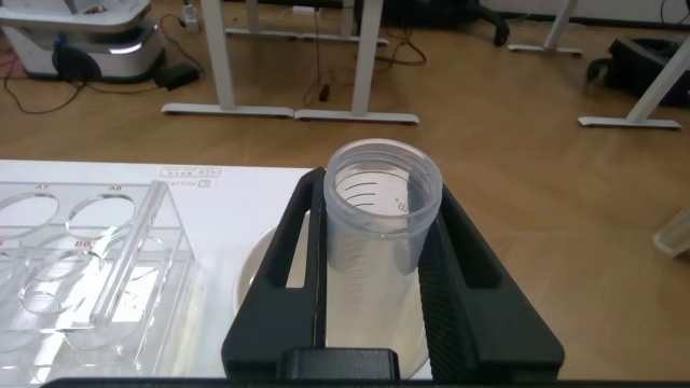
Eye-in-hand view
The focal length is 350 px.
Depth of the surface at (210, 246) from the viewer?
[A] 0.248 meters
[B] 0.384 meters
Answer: A
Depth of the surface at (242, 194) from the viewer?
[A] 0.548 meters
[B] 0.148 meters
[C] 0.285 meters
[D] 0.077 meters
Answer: C
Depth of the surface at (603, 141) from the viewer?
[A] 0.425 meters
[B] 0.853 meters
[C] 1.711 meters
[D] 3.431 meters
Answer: C
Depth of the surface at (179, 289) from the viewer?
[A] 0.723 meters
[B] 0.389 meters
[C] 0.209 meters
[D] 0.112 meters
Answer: C
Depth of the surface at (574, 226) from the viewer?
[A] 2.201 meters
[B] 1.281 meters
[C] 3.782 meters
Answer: B
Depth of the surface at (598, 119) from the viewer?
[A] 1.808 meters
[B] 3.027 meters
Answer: A
